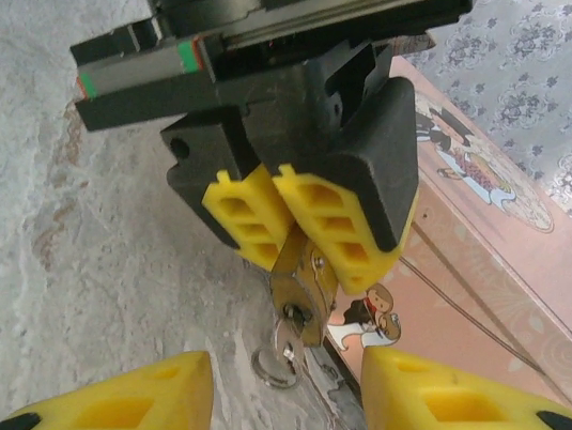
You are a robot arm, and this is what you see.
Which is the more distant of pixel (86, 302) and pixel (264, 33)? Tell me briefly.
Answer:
Looks like pixel (86, 302).
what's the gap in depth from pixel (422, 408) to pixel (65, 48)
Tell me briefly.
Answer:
I'd say 16.0 cm.
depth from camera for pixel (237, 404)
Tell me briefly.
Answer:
Close to 16.0 cm.
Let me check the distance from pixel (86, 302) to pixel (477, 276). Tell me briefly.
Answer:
Close to 14.6 cm.
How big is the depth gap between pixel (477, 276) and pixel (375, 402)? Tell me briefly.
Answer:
Depth difference is 7.8 cm.
